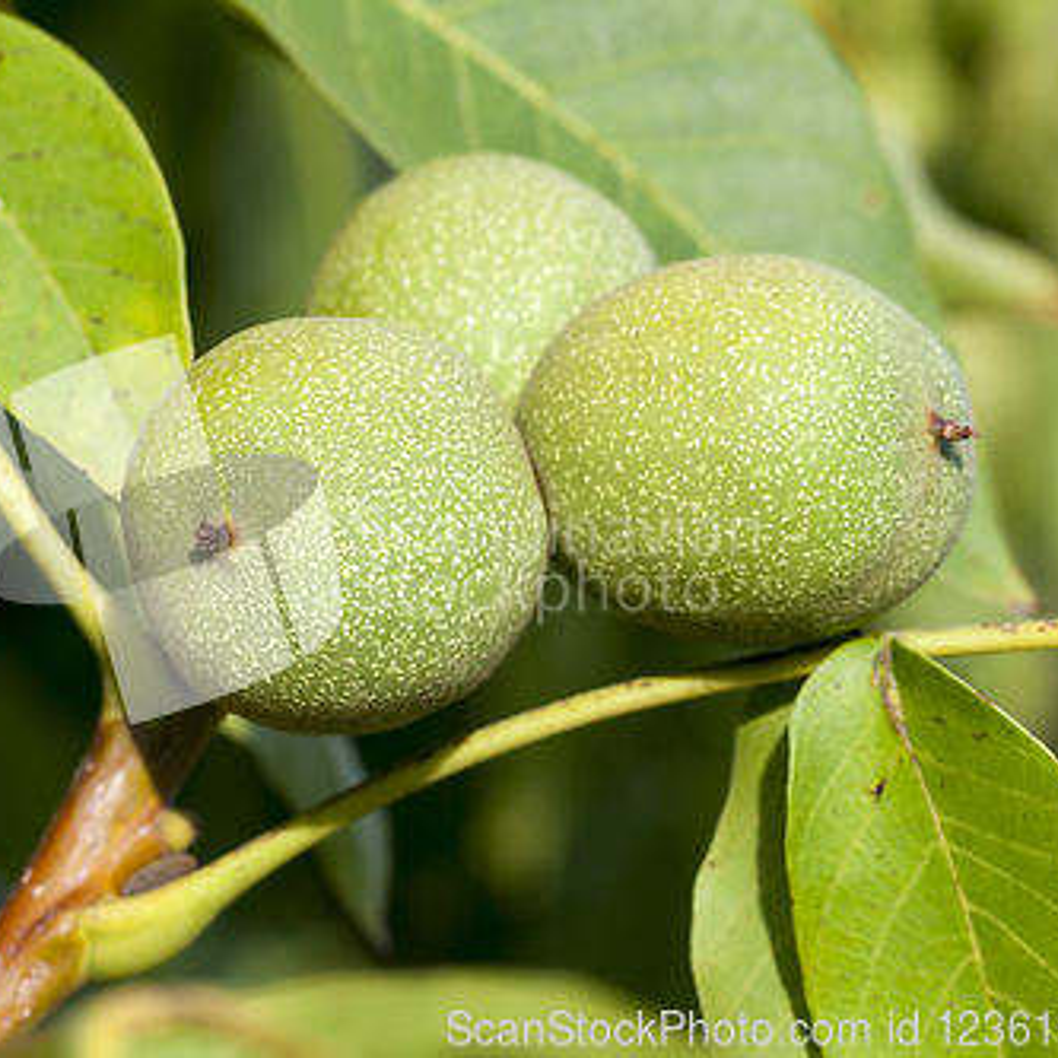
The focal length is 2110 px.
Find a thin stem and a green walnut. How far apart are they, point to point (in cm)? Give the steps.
Thin stem: at (17, 500), depth: about 23.1 cm
Green walnut: at (751, 449), depth: about 21.5 cm
Gap across the image: about 7.7 cm
Depth gap = 23.1 - 21.5 = 1.6 cm
Total distance = sqrt(gap across the image^2 + depth gap^2) = sqrt(7.7^2 + 1.6^2) = 7.9 cm
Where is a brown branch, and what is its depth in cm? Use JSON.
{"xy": [71, 881], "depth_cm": 22.6}
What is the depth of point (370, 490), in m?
0.21
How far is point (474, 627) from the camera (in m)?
0.21
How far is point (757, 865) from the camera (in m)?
0.23
